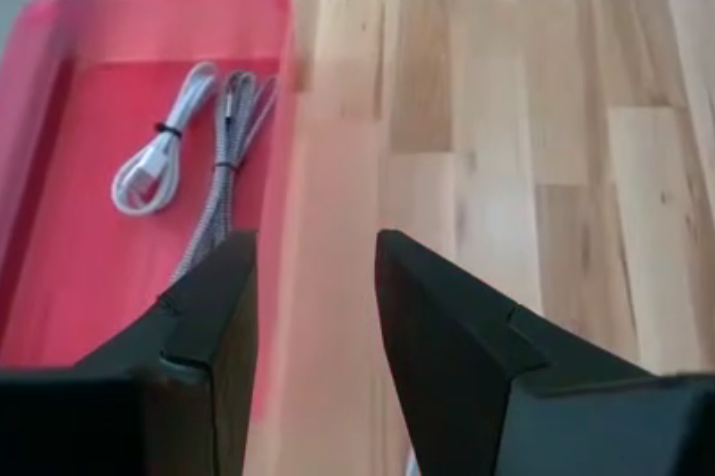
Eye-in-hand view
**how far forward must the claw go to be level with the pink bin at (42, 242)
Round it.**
24 centimeters

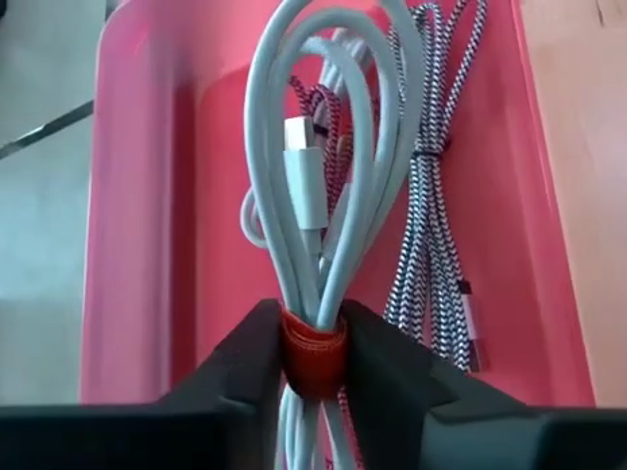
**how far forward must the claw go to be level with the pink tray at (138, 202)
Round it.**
13 centimeters

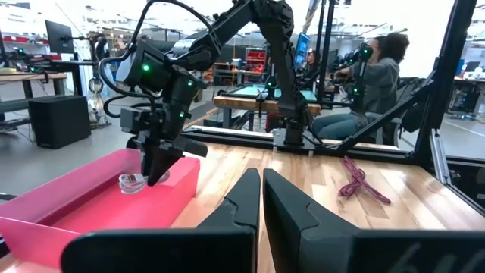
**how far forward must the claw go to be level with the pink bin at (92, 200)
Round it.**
27 centimeters

